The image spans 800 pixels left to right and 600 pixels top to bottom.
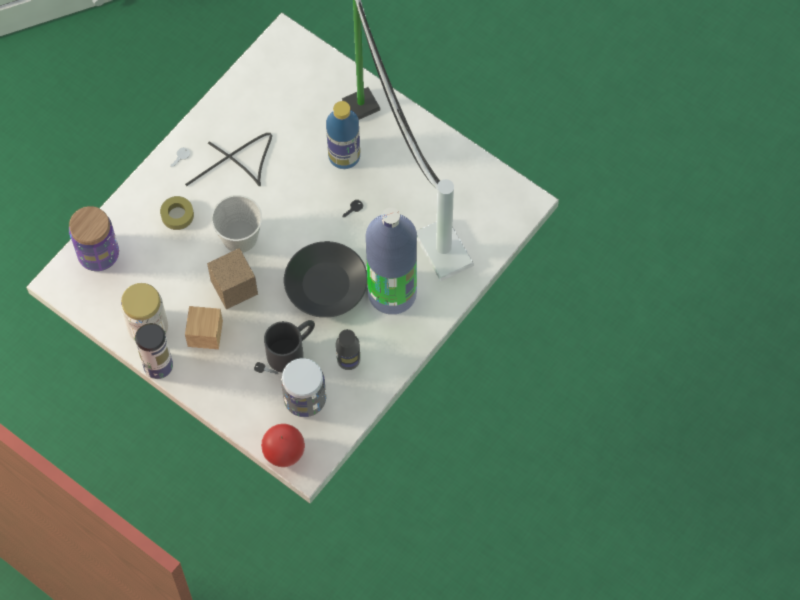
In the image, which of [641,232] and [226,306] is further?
[641,232]

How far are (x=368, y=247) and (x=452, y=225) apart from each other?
8.45 inches

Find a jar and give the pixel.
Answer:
(142, 308)

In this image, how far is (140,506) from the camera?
14.556ft

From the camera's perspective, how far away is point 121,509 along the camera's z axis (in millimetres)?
4434

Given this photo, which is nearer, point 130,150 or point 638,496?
point 638,496

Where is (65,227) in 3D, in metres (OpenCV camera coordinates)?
(-0.739, -0.160, 4.702)

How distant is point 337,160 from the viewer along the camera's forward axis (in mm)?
3903

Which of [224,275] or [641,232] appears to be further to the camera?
[641,232]

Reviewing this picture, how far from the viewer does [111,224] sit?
3770mm

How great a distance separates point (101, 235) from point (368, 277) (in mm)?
475

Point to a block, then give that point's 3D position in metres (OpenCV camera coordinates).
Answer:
(203, 327), at (-0.345, 0.048, 3.740)

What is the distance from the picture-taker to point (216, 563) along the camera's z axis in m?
4.385

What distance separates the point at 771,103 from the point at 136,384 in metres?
1.563

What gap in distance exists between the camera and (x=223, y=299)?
3.780 metres

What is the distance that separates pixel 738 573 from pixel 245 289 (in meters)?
1.276

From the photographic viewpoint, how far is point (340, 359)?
3732mm

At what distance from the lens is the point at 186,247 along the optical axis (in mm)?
3866

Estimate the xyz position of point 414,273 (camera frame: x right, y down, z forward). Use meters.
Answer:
(0.025, -0.046, 3.708)
